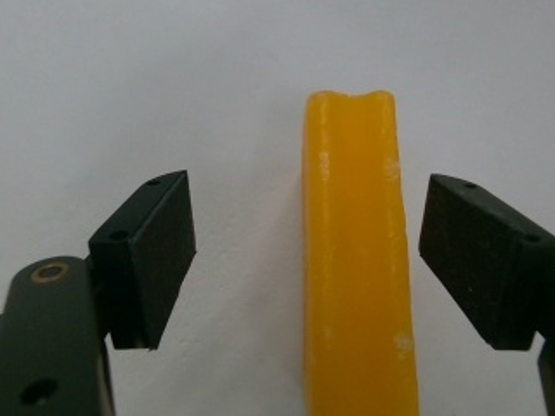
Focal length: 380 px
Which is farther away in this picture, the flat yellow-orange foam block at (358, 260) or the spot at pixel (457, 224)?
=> flat yellow-orange foam block at (358, 260)
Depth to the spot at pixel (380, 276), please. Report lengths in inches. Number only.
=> 4.4
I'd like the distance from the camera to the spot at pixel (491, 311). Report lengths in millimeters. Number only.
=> 79
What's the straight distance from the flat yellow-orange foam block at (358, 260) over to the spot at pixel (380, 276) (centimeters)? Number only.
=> 0.8
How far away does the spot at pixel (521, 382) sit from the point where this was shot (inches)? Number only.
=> 6.3
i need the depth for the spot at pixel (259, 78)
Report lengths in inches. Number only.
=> 8.0
